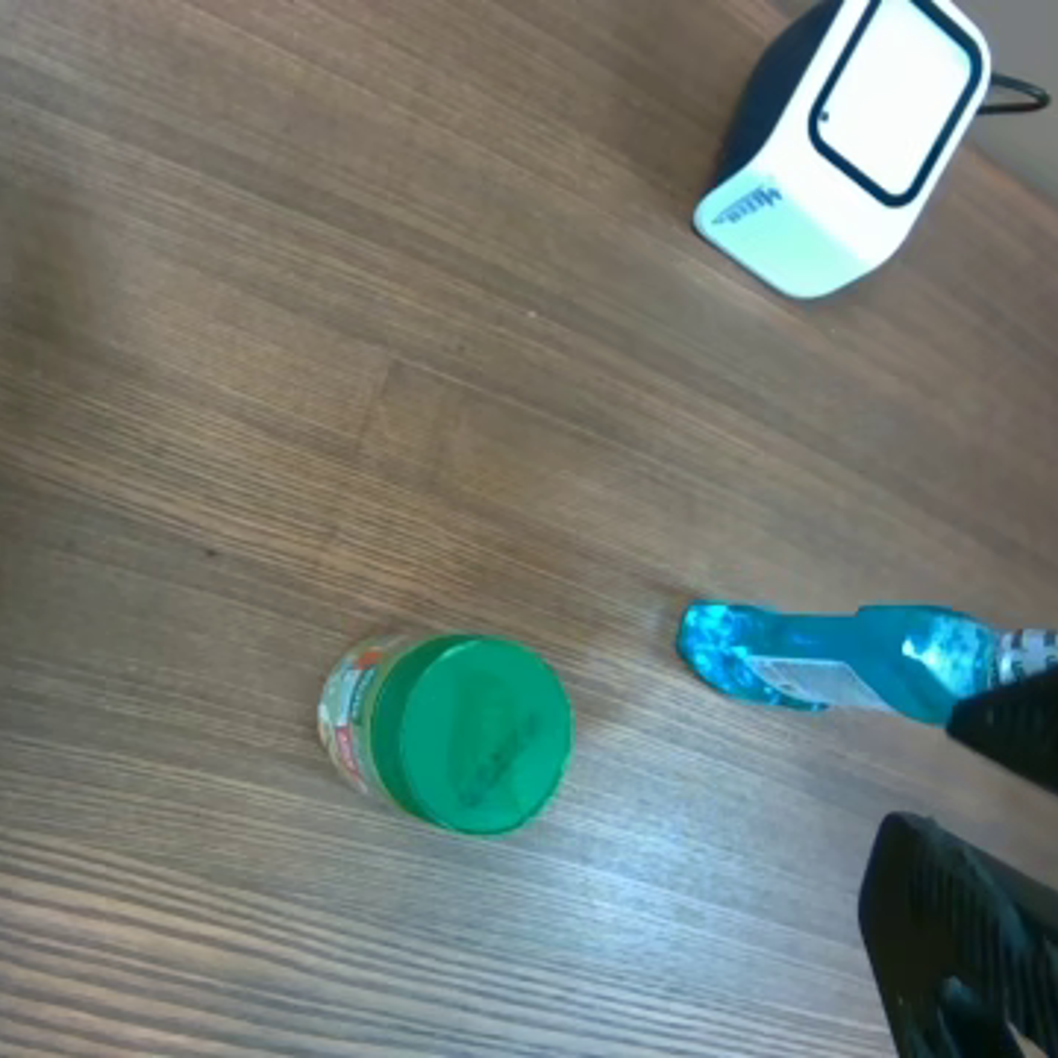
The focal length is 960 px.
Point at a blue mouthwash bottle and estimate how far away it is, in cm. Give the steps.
Location: (906, 659)
Endpoints: (881, 709), (892, 607)
Size in the image = sqrt((892 - 881)^2 + (709 - 607)^2) = 103 px
Physical size: about 3.9 cm
Distance = focal length * physical size / size in the image = 960 * 3.9 / 103 = 36.3 cm
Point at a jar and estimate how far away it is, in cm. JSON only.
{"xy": [442, 715], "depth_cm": 31.0}
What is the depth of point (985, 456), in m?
0.549
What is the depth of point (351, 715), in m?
0.344
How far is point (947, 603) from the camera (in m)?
0.526
